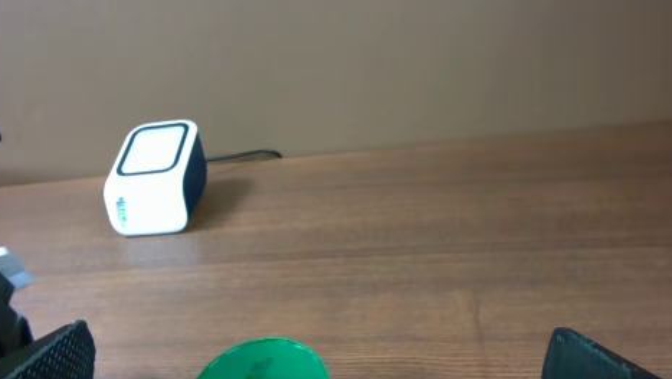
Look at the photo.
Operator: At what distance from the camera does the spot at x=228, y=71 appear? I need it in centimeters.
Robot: 59.0 cm
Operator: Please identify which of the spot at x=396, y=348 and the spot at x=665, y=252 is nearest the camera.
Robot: The spot at x=396, y=348
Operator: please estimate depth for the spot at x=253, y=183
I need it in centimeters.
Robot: 58.2 cm
